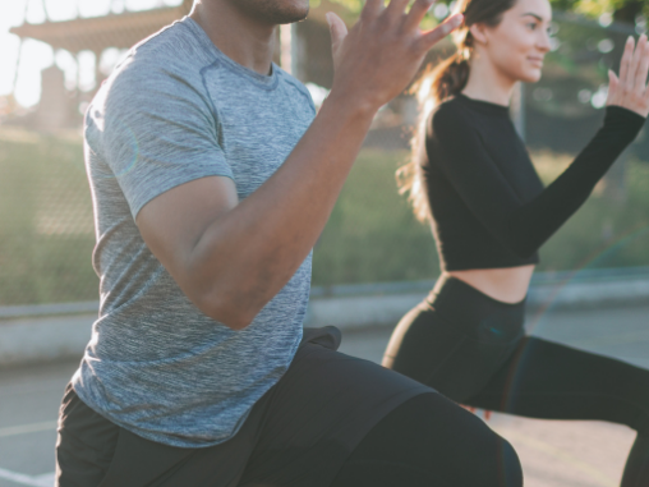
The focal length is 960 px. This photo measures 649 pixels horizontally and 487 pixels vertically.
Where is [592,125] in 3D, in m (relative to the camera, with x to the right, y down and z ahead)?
(3.53, -1.55, 12.61)

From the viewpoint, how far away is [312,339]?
2.21m

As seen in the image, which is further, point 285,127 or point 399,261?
point 399,261

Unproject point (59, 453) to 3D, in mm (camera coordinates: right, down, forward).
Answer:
(-555, 438, 2021)

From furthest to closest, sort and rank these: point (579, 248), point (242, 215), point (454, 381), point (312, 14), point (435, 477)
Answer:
point (579, 248)
point (312, 14)
point (454, 381)
point (435, 477)
point (242, 215)

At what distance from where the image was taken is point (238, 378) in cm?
195

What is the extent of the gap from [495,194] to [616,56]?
10.7 m

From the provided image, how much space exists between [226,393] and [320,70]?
8.41 m

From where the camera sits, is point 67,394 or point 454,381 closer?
point 67,394

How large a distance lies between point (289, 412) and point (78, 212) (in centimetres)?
814

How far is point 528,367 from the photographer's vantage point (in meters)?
3.12

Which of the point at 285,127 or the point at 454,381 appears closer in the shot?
the point at 285,127

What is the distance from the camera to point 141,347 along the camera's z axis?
1906 mm

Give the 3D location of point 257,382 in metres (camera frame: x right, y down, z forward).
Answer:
(-0.14, 0.29, 1.99)

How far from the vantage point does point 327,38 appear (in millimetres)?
10061

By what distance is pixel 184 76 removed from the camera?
1.75 m

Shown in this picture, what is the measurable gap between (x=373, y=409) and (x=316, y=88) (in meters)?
8.16

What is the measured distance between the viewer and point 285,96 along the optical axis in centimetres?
211

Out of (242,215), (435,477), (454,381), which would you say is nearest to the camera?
(242,215)

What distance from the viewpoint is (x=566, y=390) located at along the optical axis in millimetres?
3049

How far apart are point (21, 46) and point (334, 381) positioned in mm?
7106

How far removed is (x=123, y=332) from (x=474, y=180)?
1.41 m

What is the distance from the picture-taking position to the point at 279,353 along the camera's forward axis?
203 cm
